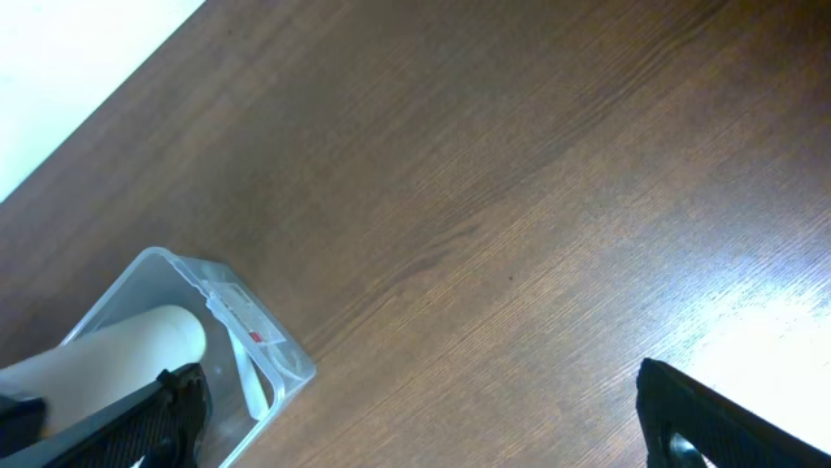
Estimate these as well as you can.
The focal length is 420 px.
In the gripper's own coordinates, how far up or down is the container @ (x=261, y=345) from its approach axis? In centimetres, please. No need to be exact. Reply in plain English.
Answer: The up/down move of the end effector in its own frame that lines it up with the container @ (x=261, y=345) is 17 cm down.
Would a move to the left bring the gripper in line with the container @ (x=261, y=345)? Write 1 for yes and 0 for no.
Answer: 1
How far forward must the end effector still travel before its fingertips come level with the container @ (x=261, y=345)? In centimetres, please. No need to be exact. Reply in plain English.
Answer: Only counting the approach direction, the container @ (x=261, y=345) is forward of the fingertip plane by 21 cm.
